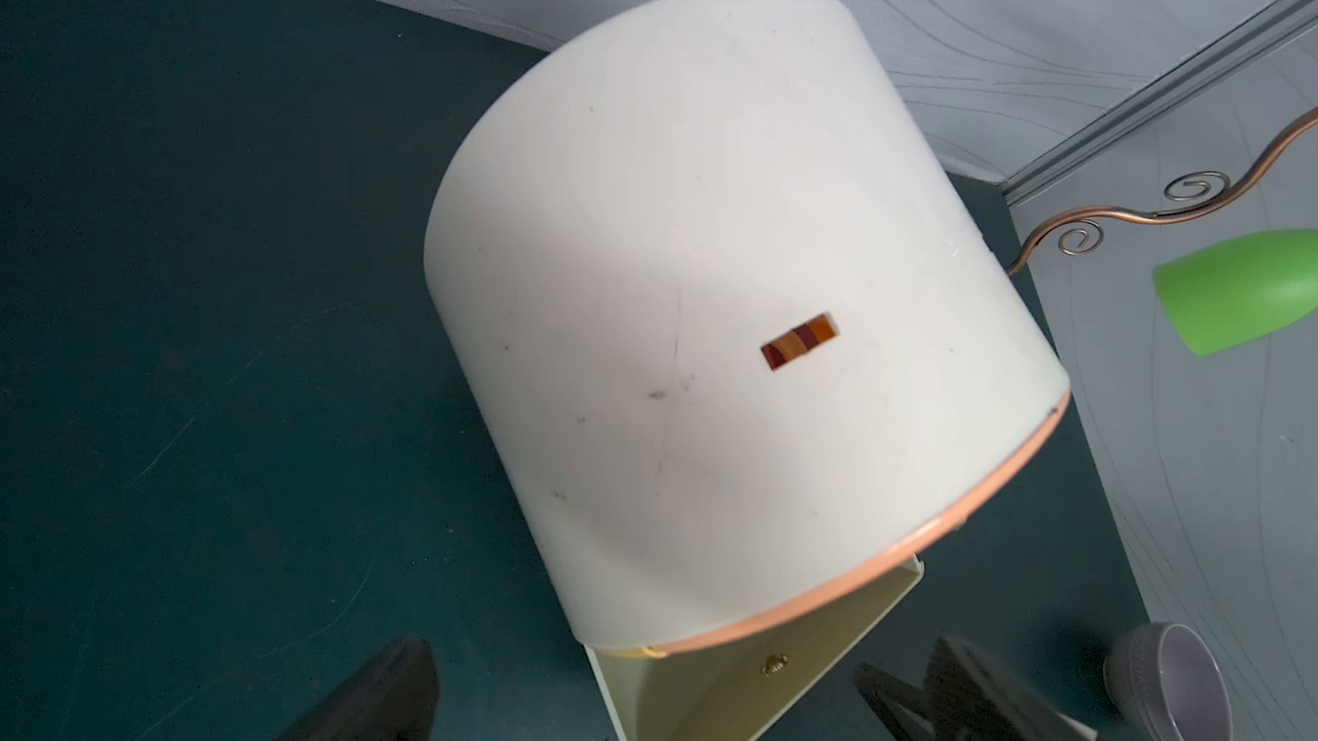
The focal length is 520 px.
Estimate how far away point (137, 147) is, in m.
0.285
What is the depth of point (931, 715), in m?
0.101
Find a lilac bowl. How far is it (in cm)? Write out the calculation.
Location: (1170, 691)
Edge pixels: (1108, 693), (1225, 684)
Size in the image = sqrt((1225 - 1108)**2 + (693 - 684)**2) = 117 px
Real size ~ 10.9 cm
Distance from the camera = focal length * real size / size in the image = 520 * 10.9 / 117 = 48.4 cm
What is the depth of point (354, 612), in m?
0.271
